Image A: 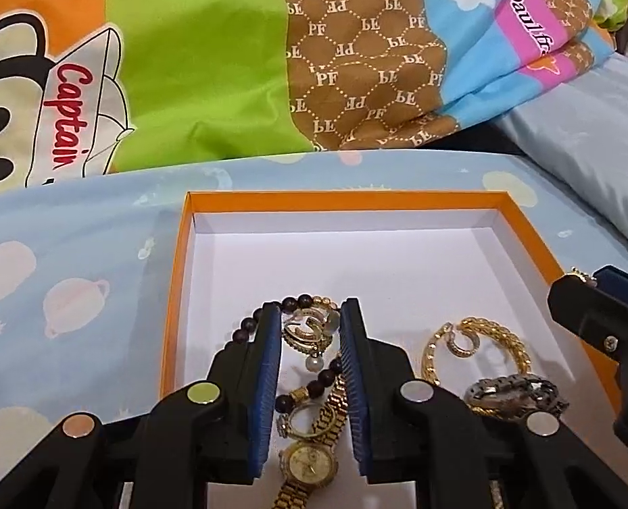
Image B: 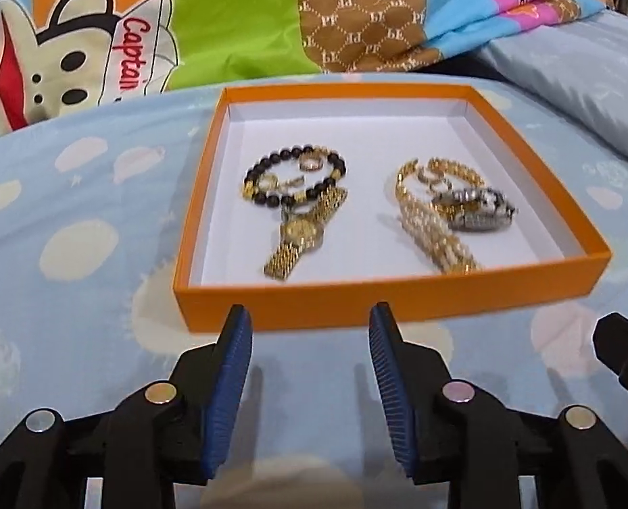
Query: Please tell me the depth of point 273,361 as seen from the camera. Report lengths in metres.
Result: Around 0.17 metres.
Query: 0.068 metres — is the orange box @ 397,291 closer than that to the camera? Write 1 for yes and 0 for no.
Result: 0
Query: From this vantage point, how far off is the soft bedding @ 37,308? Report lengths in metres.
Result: Around 0.18 metres.
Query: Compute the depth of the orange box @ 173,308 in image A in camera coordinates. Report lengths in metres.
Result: Around 0.17 metres.
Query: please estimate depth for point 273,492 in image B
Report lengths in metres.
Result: Around 0.13 metres.
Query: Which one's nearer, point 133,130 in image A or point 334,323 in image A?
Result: Point 334,323 in image A.
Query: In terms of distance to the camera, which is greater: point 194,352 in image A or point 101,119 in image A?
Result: Point 101,119 in image A.
